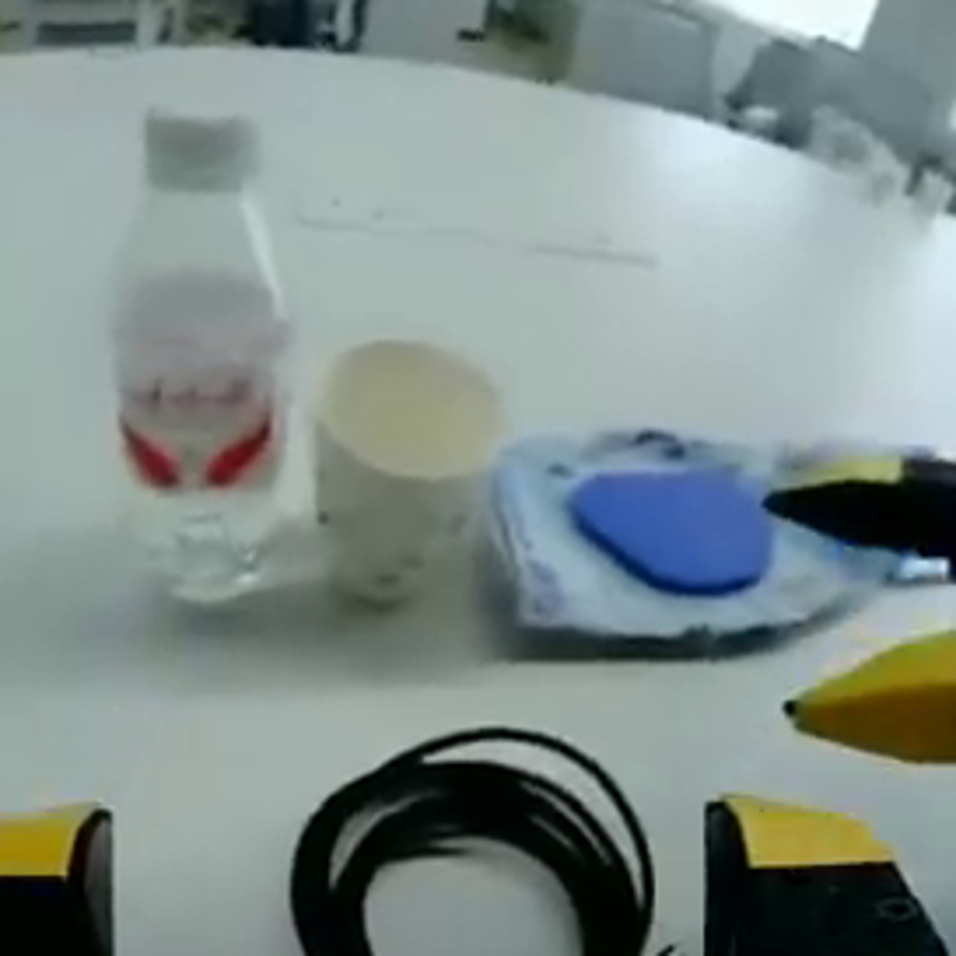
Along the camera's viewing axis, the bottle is 19.0 centimeters out.
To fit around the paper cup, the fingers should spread 5.4 centimeters.
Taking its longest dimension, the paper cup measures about 9.2 centimeters.
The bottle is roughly 4.8 centimeters across.
